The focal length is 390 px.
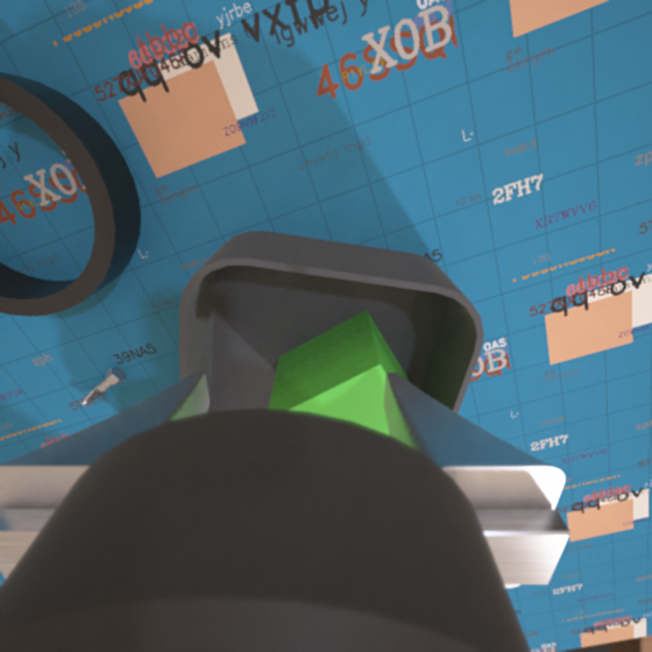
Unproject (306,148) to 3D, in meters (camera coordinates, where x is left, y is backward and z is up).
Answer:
(0.008, -0.161, 0.074)

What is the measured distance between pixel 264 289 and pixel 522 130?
0.128 meters

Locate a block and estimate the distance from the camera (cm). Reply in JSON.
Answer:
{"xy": [339, 374], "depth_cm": 15.3}

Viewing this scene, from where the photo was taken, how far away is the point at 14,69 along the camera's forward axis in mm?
149

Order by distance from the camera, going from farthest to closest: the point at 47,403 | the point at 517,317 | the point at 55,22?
the point at 47,403 → the point at 517,317 → the point at 55,22

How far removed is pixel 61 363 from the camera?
0.674 feet

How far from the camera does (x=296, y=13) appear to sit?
142 millimetres

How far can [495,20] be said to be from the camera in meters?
0.143

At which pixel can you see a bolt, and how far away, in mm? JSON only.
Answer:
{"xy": [110, 378], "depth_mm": 200}

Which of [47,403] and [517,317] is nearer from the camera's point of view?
[517,317]

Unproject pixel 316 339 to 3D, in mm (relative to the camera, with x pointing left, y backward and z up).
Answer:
(5, -193, -7)

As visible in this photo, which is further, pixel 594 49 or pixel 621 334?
pixel 621 334

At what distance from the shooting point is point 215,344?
0.647ft

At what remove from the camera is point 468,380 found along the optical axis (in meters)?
0.157

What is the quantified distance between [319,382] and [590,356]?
0.492 feet

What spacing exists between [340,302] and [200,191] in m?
0.079

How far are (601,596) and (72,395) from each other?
39.5 cm

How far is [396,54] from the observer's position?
14.7 centimetres

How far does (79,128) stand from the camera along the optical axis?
5.59 inches
